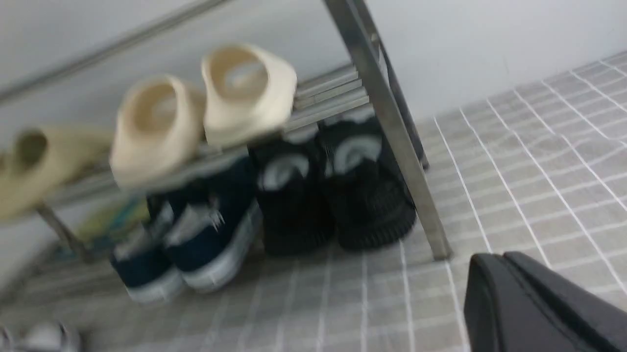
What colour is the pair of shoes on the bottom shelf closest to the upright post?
They are mostly black.

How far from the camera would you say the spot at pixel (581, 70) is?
I'd say 0.707 m.

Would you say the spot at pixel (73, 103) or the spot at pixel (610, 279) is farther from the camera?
The spot at pixel (73, 103) sits farther back.

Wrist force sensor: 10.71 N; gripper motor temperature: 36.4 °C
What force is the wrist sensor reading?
10.71 N

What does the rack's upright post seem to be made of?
It seems to be made of metal.

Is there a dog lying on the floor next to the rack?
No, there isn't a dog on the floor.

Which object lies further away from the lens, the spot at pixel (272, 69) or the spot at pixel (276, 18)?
I'd go with the spot at pixel (276, 18).

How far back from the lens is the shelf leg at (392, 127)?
It's 0.418 m away.

